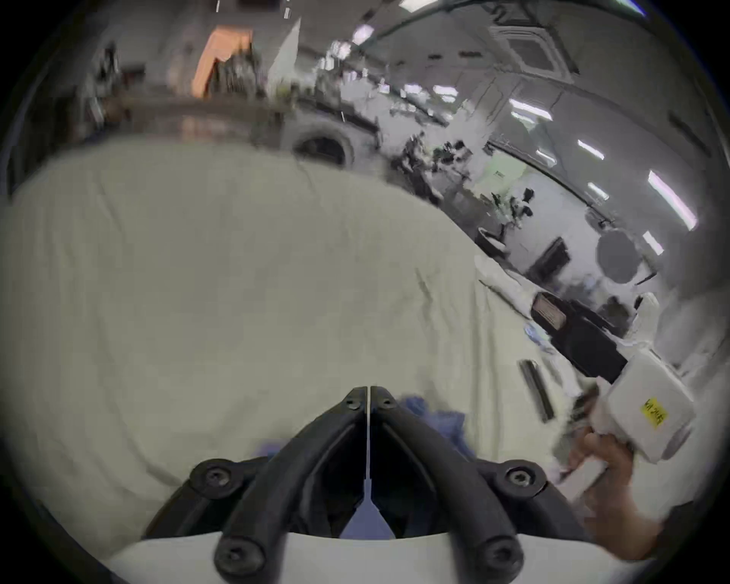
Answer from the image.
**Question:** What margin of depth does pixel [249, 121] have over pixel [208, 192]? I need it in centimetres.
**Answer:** 54.5

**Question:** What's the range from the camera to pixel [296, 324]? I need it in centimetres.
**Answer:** 25.6

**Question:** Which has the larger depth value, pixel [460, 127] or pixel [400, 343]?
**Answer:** pixel [460, 127]

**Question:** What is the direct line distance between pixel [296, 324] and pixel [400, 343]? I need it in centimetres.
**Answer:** 15.3

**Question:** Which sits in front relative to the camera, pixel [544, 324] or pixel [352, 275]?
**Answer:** pixel [544, 324]

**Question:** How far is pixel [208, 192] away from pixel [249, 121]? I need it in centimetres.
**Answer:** 101.9

